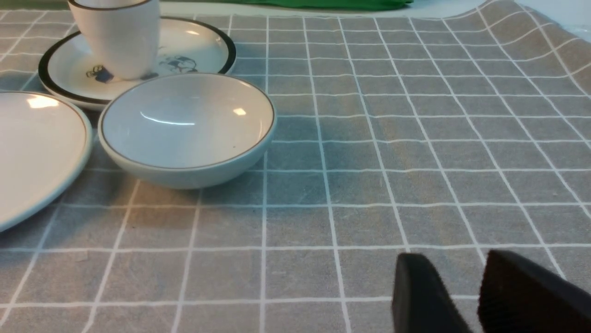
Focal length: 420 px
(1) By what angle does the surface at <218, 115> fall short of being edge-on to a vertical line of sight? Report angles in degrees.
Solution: 43
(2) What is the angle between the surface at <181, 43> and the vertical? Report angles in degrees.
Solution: 79
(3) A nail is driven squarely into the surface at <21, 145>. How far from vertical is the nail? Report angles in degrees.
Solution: 3
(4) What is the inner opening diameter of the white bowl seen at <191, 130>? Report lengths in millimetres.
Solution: 121
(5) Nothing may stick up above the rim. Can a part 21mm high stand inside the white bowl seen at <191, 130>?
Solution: Yes.
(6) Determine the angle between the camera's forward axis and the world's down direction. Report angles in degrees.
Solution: 49
